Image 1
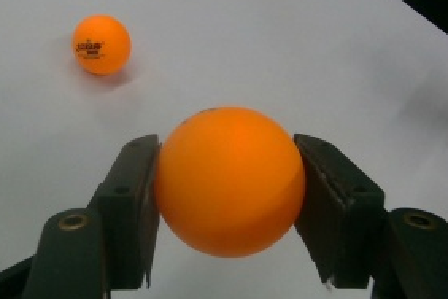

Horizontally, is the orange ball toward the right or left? left
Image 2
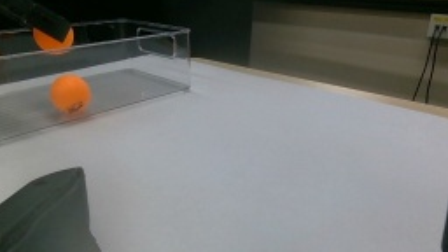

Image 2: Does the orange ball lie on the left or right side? left
